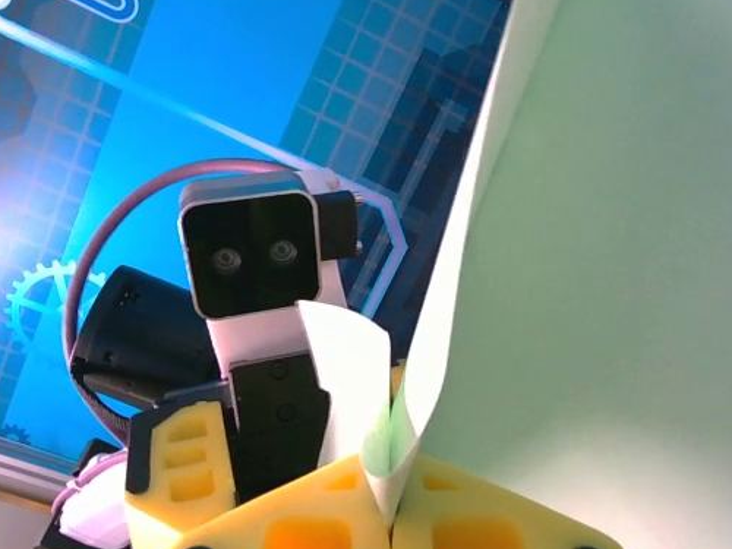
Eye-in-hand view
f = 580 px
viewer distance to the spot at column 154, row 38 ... 0.620 meters
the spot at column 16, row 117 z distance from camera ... 0.638 meters
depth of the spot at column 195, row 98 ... 0.649 meters
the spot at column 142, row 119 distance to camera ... 0.647 meters
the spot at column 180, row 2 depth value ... 0.614 meters
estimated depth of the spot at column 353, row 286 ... 0.796 meters
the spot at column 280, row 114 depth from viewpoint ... 0.686 meters
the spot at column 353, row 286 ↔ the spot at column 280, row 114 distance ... 0.249 meters
